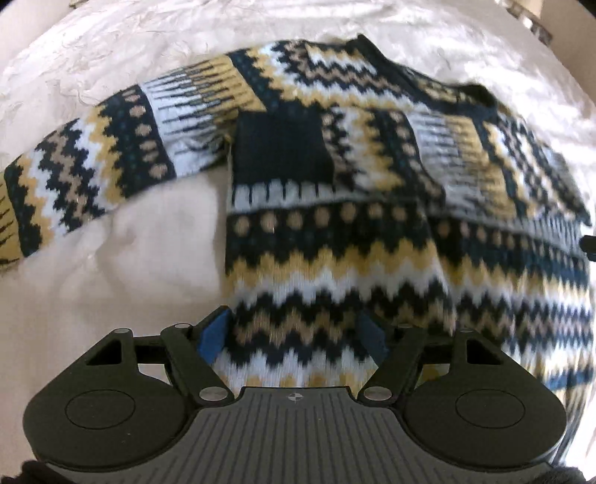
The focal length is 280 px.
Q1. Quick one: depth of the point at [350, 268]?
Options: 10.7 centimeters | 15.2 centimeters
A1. 15.2 centimeters

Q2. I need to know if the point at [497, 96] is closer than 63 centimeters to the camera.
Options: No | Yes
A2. Yes

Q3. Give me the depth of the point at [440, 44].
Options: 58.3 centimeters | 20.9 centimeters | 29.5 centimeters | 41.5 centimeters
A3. 29.5 centimeters

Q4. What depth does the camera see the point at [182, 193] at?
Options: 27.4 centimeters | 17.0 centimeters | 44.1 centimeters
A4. 17.0 centimeters

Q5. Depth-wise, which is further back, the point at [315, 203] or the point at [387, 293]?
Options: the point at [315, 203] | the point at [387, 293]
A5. the point at [315, 203]

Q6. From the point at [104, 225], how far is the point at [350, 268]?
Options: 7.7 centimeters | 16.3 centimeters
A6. 16.3 centimeters

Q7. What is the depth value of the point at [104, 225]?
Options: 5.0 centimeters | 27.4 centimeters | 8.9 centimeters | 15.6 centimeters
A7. 15.6 centimeters

